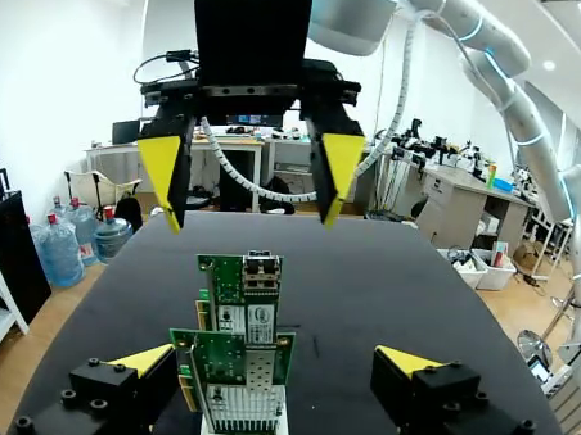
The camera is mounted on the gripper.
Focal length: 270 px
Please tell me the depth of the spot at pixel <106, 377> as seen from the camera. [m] about 0.05 meters
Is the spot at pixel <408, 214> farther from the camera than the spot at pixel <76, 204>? yes
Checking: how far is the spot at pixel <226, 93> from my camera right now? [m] about 0.16 meters
